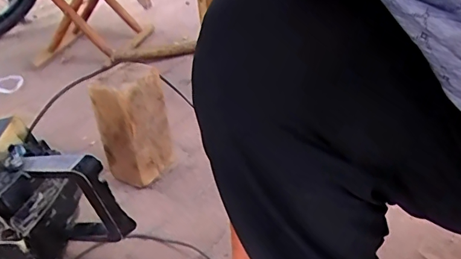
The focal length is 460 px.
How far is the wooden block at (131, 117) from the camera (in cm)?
85.5
